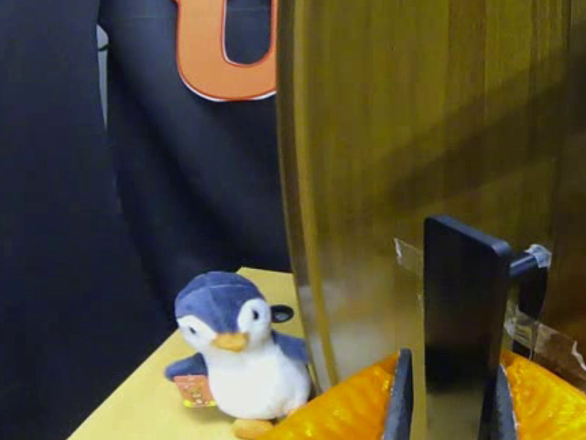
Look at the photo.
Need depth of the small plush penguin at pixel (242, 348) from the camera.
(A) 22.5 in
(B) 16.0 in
B
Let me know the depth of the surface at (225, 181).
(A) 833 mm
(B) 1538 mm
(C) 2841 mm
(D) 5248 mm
A
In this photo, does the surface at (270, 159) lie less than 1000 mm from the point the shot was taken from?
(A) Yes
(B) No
A
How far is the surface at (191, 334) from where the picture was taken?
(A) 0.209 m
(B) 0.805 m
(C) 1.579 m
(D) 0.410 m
D
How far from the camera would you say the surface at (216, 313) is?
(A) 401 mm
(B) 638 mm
A
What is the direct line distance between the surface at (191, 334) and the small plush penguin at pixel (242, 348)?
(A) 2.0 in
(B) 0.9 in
A
